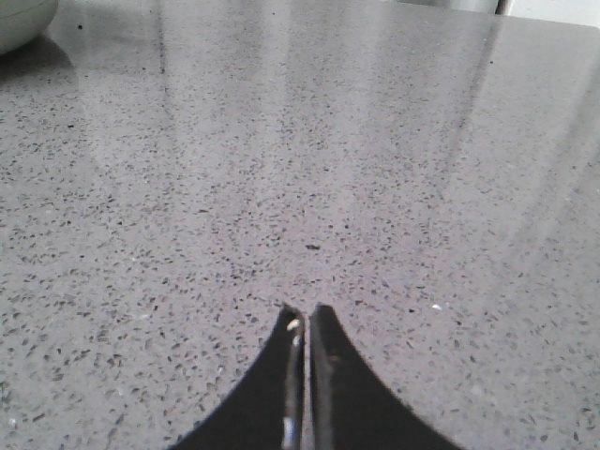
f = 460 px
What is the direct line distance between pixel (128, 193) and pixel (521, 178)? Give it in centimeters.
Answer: 21
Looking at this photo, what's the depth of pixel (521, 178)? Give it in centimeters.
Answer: 26
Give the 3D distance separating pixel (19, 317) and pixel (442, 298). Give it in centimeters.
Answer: 15
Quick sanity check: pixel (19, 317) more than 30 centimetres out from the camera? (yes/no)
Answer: no
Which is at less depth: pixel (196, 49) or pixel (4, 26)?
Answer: pixel (4, 26)
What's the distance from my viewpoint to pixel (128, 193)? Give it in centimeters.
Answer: 22
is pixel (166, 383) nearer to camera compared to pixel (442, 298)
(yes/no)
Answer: yes
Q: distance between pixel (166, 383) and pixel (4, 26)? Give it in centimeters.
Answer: 27
